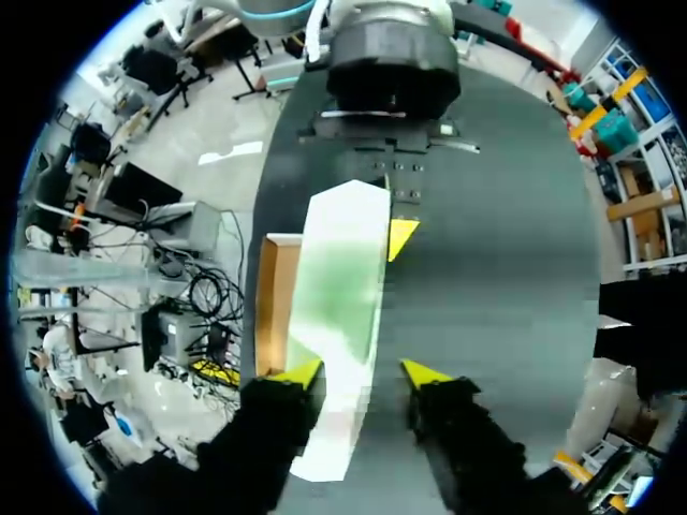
[INFO] range the surface at (296, 162) to the surface at (448, 444) (cm): 37
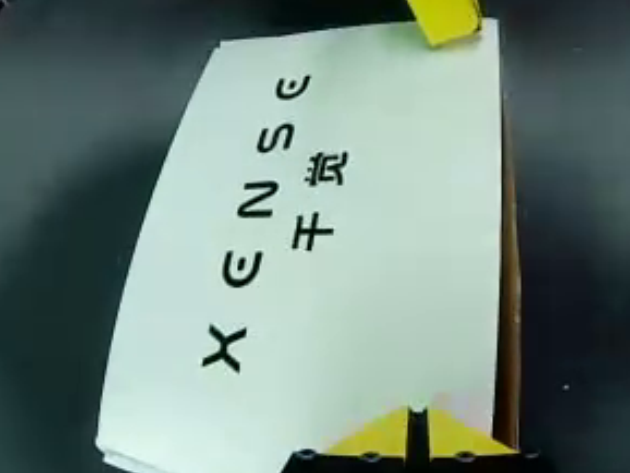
[INFO] range the lid @ (319, 253) to the surface at (253, 77) (cm): 9
